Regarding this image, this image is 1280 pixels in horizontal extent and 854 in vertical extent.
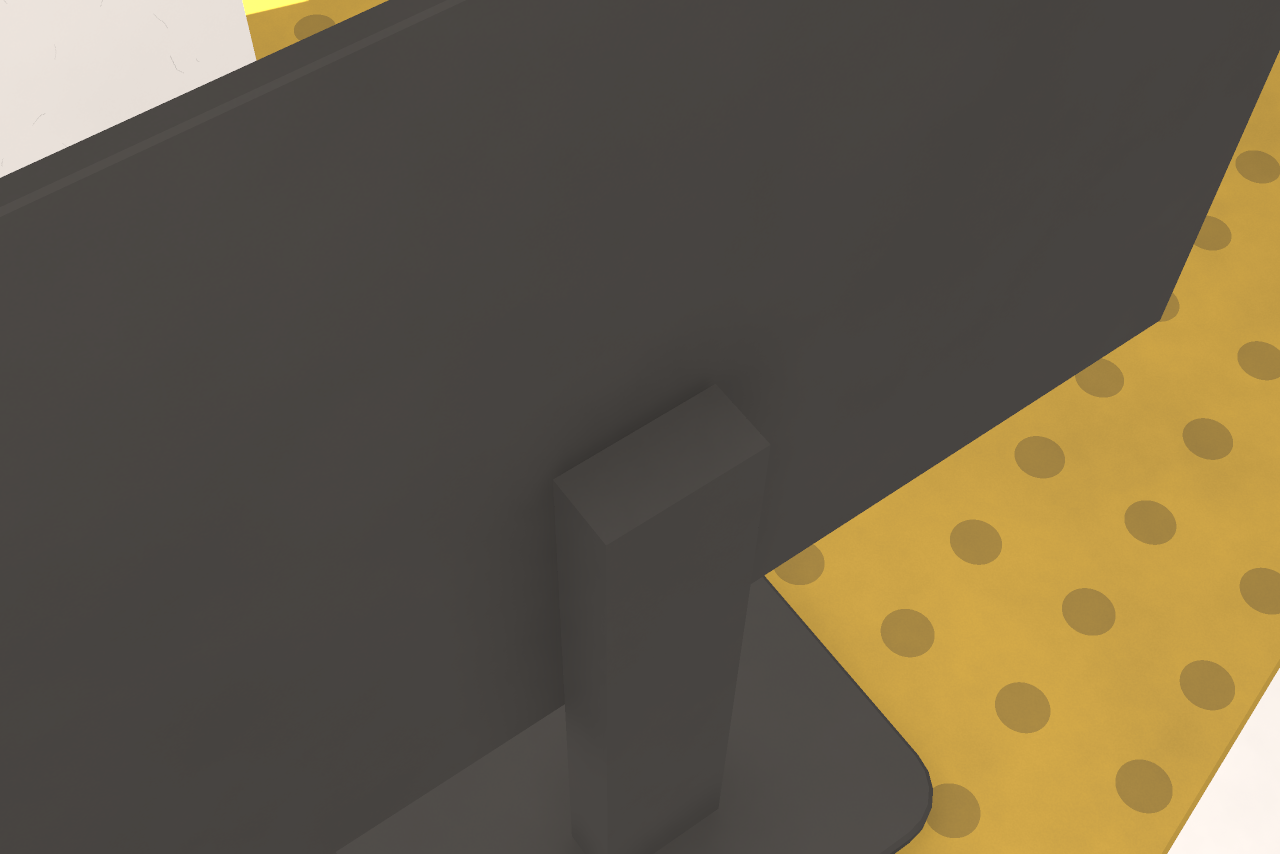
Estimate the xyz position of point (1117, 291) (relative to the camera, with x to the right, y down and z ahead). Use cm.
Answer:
(17.6, -5.0, 62.3)

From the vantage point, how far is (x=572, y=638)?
52.3 cm

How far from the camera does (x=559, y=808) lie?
68.6cm

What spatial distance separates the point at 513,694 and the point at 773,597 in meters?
0.22

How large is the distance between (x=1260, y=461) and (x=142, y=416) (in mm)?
605

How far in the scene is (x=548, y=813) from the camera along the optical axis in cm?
68.5

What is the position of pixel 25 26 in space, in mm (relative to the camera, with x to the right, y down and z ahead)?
(-205, -134, 564)

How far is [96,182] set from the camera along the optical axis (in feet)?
0.94

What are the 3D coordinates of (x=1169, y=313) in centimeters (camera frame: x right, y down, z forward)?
(26.5, -5.7, 84.5)

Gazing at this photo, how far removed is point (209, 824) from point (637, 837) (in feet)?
0.69

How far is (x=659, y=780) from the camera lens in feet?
2.01

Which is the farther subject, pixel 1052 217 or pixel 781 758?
pixel 781 758

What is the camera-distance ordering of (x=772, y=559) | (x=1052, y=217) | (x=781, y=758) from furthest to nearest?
1. (x=781, y=758)
2. (x=772, y=559)
3. (x=1052, y=217)

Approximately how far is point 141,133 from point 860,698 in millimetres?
492

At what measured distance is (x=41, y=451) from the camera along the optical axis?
0.33 metres

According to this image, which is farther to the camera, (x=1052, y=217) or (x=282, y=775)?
(x=1052, y=217)

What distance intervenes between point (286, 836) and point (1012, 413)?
311 millimetres

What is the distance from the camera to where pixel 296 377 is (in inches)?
14.06

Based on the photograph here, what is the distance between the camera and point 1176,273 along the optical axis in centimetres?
64.8

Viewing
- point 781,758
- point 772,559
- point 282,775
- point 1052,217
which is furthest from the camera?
point 781,758

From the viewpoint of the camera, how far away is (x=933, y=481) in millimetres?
788

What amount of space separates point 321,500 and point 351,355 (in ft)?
0.16
